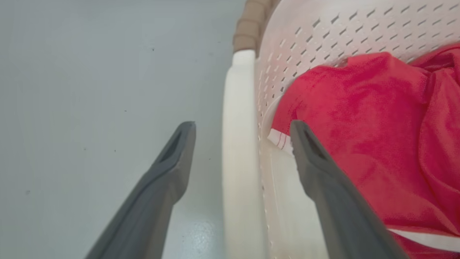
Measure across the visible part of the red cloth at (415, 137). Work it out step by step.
Real size ~ 13.6 cm
Opposite edges: (415, 61), (415, 231)
Size in pixels = 231 - 61 = 170 px
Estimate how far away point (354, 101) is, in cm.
19.5
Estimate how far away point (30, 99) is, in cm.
24.2
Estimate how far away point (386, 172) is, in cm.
17.5
